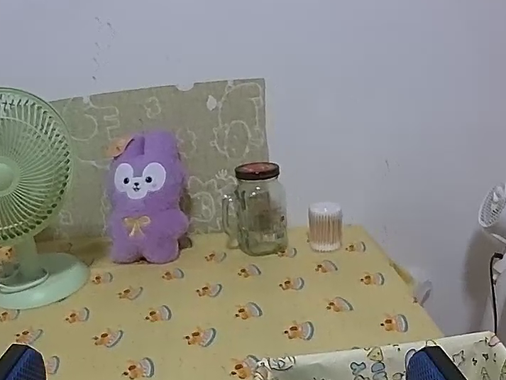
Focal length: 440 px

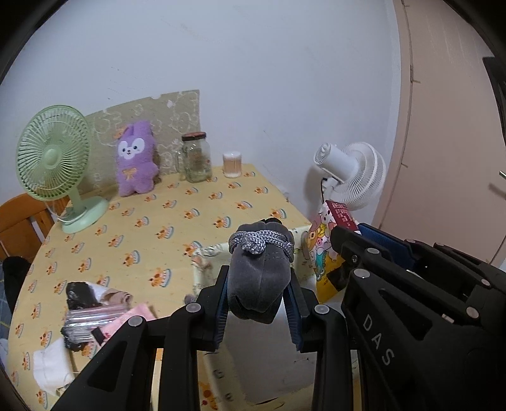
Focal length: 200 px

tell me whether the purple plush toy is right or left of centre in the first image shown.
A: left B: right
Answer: A
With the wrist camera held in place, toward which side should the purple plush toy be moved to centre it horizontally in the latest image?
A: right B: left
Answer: A
